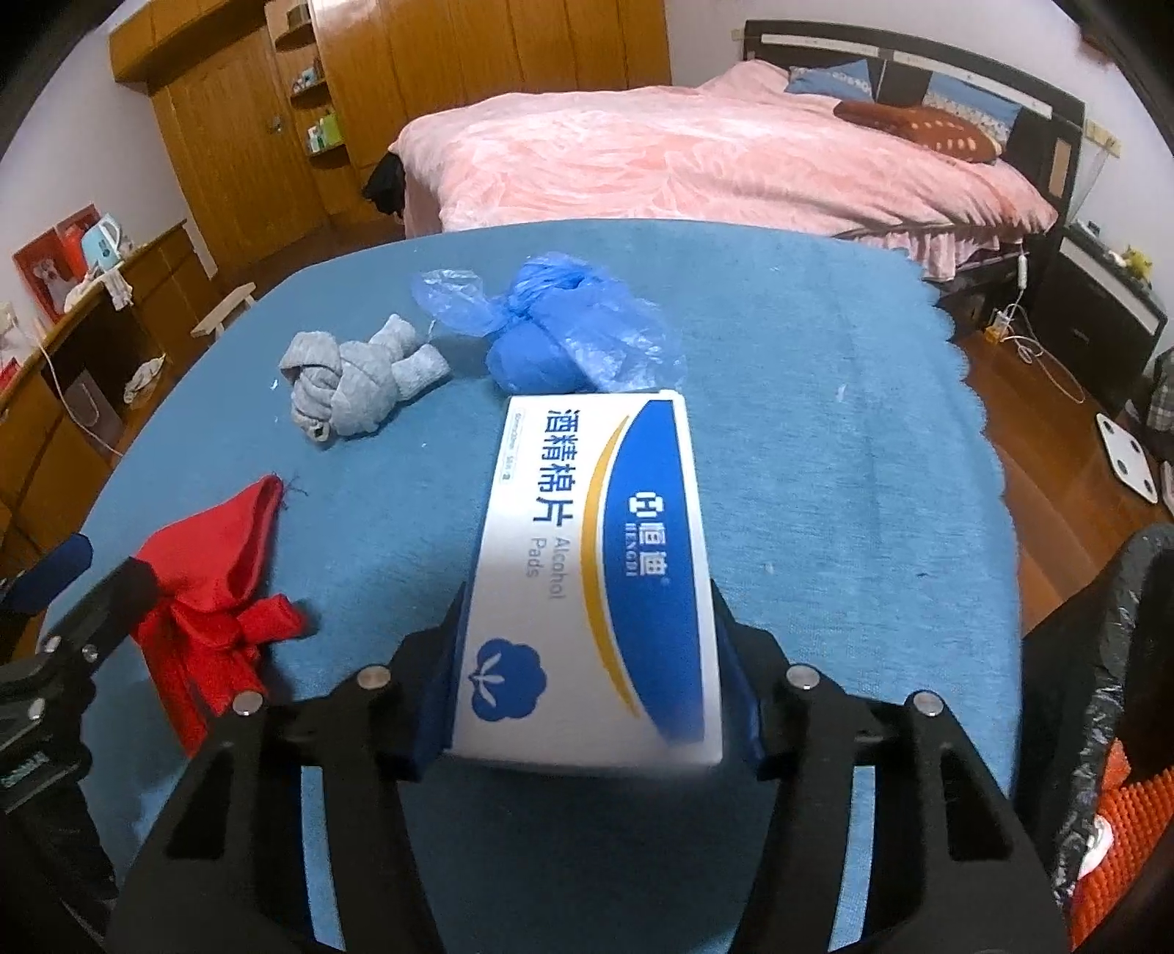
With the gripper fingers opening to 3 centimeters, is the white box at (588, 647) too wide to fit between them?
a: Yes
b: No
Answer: a
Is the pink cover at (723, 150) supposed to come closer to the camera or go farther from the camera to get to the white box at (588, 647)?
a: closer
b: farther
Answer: a
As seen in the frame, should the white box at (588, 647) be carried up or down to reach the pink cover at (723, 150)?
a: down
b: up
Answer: b
